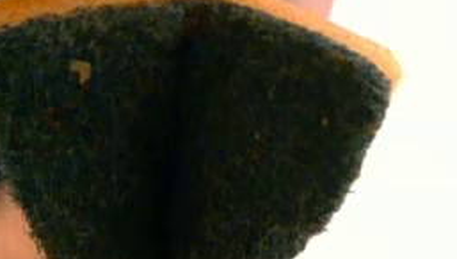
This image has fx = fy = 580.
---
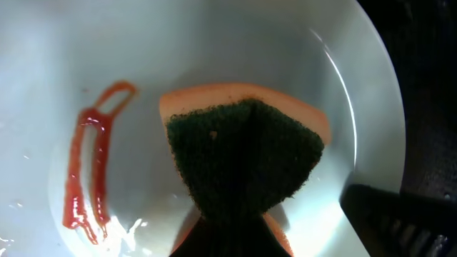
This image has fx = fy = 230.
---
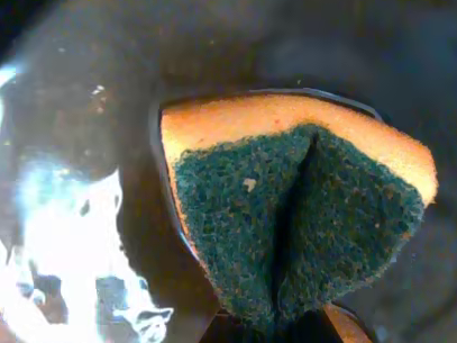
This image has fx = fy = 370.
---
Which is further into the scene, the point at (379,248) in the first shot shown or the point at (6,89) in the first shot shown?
the point at (379,248) in the first shot shown
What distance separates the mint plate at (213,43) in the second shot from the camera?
about 91 mm
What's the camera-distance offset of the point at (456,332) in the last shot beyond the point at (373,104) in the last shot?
about 23 mm
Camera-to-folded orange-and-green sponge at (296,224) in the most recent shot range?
about 71 mm
